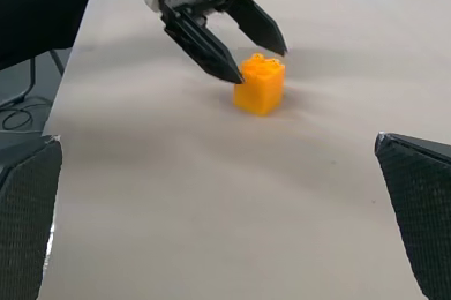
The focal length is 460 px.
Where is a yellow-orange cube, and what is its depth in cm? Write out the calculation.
Location: (257, 96)
Edges: (252, 112), (268, 58)
Size in pixels = sqrt((268 - 252)**2 + (112 - 58)**2) = 56 px
Actual size ~ 4.5 cm
Distance = focal length * actual size / size in pixels = 460 * 4.5 / 56 = 37.0 cm
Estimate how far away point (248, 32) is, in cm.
42.2
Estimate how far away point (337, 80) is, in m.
0.42
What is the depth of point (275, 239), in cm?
26.5
